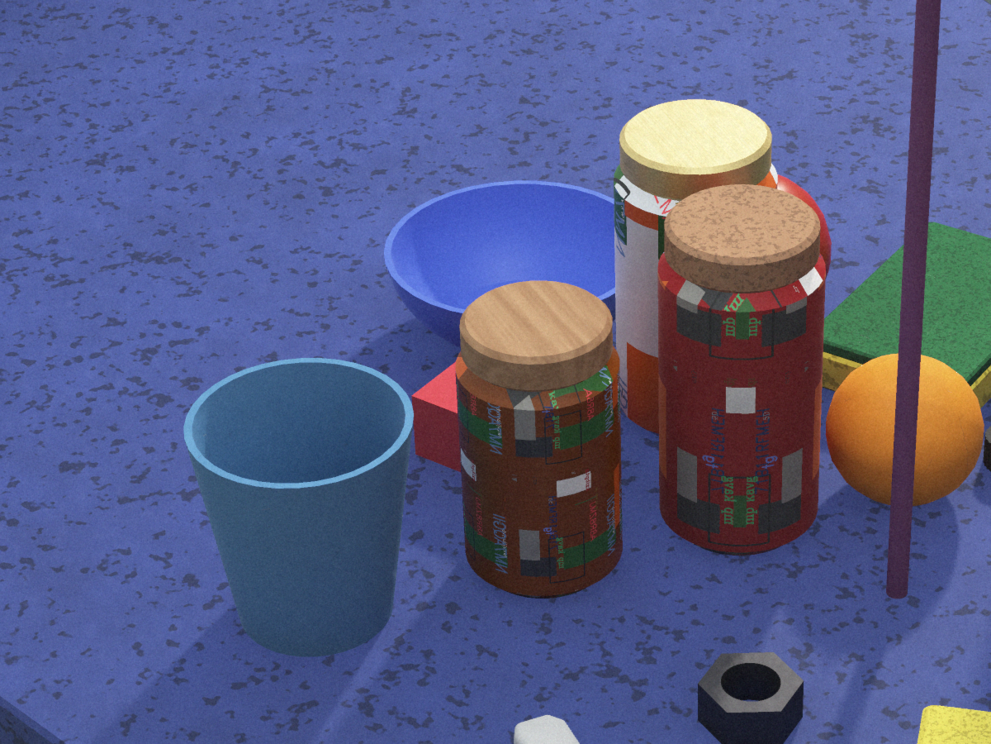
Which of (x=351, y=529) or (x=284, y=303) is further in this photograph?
(x=284, y=303)

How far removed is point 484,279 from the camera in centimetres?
121.0

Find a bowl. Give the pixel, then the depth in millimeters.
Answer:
[500,247], 1215 millimeters

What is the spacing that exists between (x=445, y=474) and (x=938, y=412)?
0.200 metres

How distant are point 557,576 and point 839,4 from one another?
20.69 inches

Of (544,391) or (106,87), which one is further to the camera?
(106,87)

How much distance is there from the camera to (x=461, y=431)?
1005 mm

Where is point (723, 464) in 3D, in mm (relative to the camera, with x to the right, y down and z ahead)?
(85, 34, 1016)

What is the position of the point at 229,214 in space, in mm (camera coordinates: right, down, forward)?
(-124, -74, 1279)

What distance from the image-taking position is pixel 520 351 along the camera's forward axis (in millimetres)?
970

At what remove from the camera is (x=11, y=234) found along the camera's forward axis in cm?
127.1

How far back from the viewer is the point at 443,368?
116.3 centimetres

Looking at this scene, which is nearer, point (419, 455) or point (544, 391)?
point (544, 391)

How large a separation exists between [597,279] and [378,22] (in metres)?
0.303

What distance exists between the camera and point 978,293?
115.0cm

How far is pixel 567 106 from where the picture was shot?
53.37 inches

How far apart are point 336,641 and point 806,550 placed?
0.185 meters

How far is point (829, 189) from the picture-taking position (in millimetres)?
1277
